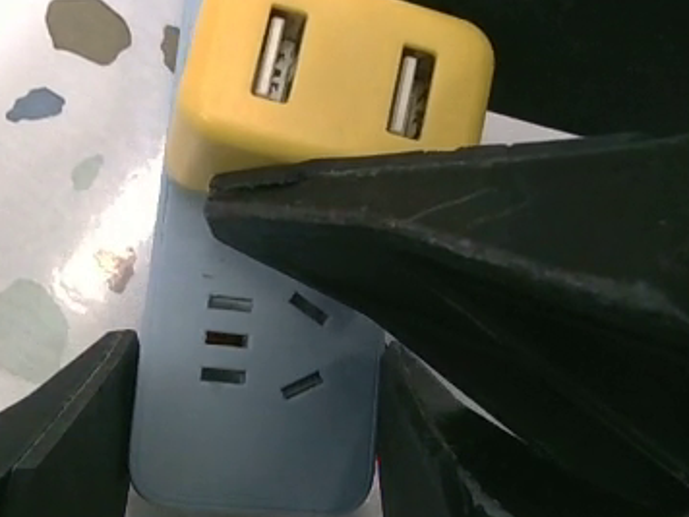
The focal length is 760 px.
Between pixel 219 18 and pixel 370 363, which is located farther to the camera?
pixel 370 363

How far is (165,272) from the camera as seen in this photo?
135mm

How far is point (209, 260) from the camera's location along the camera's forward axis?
0.450ft

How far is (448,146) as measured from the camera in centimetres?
11.0

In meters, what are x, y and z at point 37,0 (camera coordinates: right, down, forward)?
(-0.067, -0.056, 0.157)

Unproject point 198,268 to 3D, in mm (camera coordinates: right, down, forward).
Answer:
(-27, 2, 137)

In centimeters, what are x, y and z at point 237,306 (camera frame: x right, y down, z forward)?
(-2.0, 0.9, 13.7)

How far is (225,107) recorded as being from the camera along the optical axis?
109 millimetres

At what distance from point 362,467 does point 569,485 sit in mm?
58

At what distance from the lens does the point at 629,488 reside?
10.3 cm

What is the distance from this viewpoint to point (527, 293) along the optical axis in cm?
8.0

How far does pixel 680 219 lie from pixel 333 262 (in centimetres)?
5.8

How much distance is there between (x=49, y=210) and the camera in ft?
0.51

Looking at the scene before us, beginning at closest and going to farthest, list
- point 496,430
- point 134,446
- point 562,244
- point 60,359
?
point 562,244 < point 496,430 < point 134,446 < point 60,359

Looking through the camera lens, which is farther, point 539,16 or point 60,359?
point 60,359

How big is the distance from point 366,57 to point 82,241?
0.08 m

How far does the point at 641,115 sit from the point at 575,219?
0.06 metres

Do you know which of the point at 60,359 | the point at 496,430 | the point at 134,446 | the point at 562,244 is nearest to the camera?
the point at 562,244

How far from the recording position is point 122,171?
0.16 metres

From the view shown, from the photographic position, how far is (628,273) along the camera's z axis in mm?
68

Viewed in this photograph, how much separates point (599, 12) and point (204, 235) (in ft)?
0.25

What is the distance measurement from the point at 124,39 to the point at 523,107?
3.44 inches

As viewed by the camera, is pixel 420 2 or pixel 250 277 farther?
pixel 250 277
